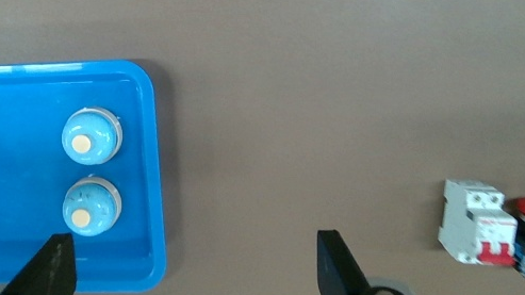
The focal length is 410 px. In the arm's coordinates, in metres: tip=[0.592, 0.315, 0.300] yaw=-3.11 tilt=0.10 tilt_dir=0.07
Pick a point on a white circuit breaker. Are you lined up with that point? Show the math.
White circuit breaker: pixel (477, 233)
Spot straight below the gripper: (237, 110)
Gap right in the image ≈ 0.235 m
Gap up in the image ≈ -0.109 m
Image right, in the arm's axes = (cos(yaw), sin(yaw)) = (cos(-3.11), sin(-3.11)) = (-1.000, -0.032)
Image up, in the arm's axes = (-sin(yaw), cos(yaw)) = (0.032, -1.000)
Move = gap right × image right + gap up × image up = 0.235 × (-1.000, -0.032) + (-0.109) × (0.032, -1.000) = (-0.238, 0.101) m
Target = tip + move = (0.592, 0.315) + (-0.238, 0.101) = (0.354, 0.416) m
Distance to move = √((-0.238)² + 0.101²) = 0.259 m
Lined up (within 0.02 m)? 0.259 ≥ 0.02, so no
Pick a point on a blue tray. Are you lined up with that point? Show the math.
Blue tray: pixel (5, 113)
Spot straight below the gripper: (237, 110)
Gap right in the image ≈ -0.267 m
Gap up in the image ≈ -0.004 m
Image right, in the arm's axes = (cos(yaw), sin(yaw)) = (cos(-3.11), sin(-3.11)) = (-1.000, -0.032)
Image up, in the arm's axes = (-sin(yaw), cos(yaw)) = (0.032, -1.000)
Move = gap right × image right + gap up × image up = -0.267 × (-1.000, -0.032) + (-0.004) × (0.032, -1.000) = (0.267, 0.013) m
Target = tip + move = (0.592, 0.315) + (0.267, 0.013) = (0.859, 0.328) m
Distance to move = √(0.267² + 0.013²) = 0.267 m
Lined up (within 0.02 m)? 0.267 ≥ 0.02, so no
